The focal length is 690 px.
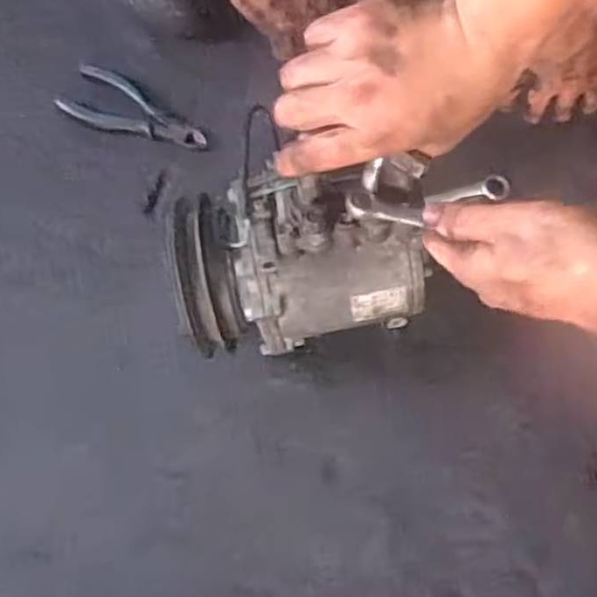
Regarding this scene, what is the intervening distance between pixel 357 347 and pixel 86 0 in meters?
0.465

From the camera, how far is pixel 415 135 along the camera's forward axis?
0.369 m

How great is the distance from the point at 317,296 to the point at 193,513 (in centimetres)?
20.6

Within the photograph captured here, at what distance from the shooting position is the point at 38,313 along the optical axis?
64.6 cm

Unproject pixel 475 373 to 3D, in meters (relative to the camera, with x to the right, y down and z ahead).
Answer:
(0.153, 0.064, 0.578)

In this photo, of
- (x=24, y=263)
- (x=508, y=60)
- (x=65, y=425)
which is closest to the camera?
(x=508, y=60)

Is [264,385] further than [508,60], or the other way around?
[264,385]

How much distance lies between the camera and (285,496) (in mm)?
572

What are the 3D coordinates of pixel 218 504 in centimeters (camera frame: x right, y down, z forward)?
(-6.0, 16.2, 56.9)

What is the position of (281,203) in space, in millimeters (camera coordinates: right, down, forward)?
(-10, -67, 478)

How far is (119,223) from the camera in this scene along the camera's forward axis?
0.668m

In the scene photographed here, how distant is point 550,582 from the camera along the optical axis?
1.727ft

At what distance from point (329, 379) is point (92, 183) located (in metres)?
0.297

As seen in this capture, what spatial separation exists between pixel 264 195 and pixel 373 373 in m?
0.199

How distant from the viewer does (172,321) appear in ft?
2.028

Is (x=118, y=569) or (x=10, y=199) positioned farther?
(x=10, y=199)

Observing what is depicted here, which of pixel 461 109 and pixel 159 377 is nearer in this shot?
pixel 461 109

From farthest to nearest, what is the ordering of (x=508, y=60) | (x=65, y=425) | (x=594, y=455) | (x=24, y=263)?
(x=24, y=263)
(x=65, y=425)
(x=594, y=455)
(x=508, y=60)

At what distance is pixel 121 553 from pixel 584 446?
1.224 feet

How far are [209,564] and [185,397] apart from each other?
0.429 ft

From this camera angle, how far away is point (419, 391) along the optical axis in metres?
0.585

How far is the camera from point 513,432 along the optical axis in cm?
56.0

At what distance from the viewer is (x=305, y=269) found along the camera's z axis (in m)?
0.489
